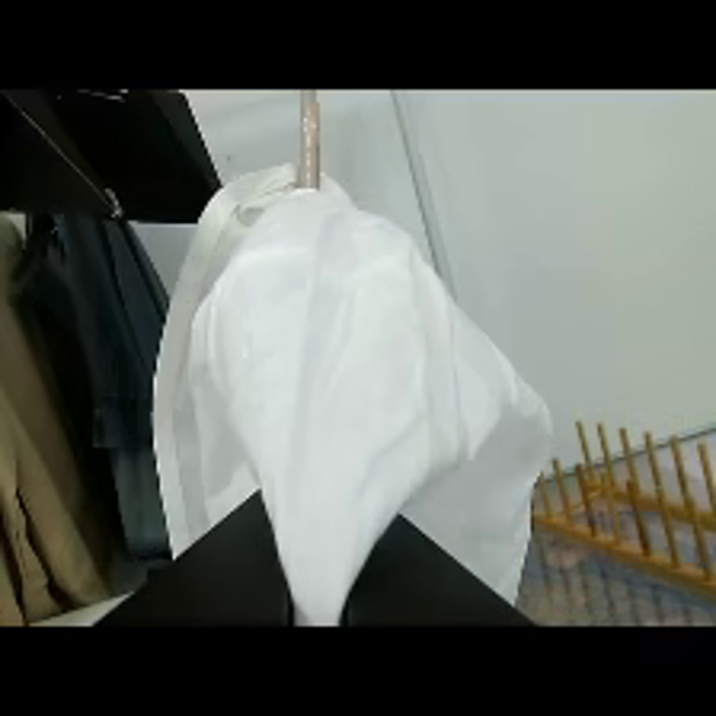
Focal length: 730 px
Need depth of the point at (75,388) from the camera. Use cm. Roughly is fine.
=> About 121 cm
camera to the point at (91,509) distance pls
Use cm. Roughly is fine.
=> About 121 cm
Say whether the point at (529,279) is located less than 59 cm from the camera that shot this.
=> No
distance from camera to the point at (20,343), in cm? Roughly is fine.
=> About 113 cm
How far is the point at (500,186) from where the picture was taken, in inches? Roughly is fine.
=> About 46 in
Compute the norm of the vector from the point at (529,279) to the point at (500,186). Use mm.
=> About 155 mm
